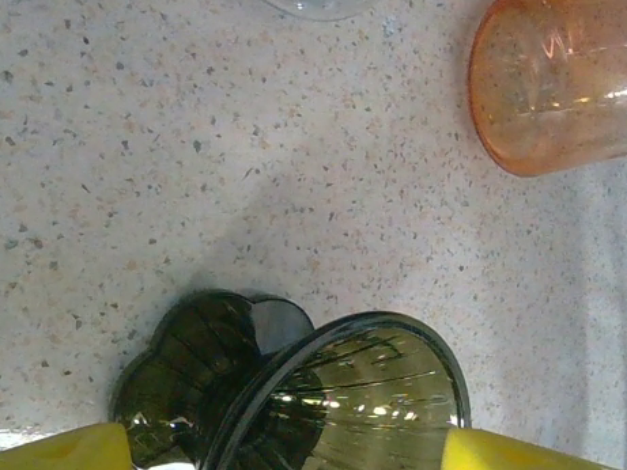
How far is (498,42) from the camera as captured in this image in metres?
0.279

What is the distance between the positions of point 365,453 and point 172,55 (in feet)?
0.535

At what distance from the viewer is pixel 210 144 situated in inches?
8.01

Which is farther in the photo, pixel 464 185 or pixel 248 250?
pixel 464 185

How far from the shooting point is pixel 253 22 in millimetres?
211

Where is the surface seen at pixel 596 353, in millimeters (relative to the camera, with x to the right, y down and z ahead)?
(226, 96, 433)

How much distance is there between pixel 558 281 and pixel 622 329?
0.124 metres

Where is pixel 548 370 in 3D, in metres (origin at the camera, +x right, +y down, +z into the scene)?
(0.169, 0.098, 0.387)

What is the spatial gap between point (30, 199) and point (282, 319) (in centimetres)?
10.7

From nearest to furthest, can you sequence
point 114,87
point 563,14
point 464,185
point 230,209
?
point 114,87
point 230,209
point 563,14
point 464,185

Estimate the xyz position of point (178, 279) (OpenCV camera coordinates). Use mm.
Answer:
(-52, 17, 199)

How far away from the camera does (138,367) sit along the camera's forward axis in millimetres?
184

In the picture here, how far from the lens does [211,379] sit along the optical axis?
7.88 inches

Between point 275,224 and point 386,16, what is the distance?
11.5cm

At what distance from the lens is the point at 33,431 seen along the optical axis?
169mm

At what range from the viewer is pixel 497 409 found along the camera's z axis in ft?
1.143

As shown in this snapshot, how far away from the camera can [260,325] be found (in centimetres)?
21.3

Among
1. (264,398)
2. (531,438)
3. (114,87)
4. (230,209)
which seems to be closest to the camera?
(264,398)

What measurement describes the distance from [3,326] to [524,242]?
11.83 inches

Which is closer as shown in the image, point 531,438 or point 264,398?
point 264,398

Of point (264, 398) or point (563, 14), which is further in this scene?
point (563, 14)

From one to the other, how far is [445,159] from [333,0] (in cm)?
10.4

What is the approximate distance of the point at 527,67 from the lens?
10.48 inches
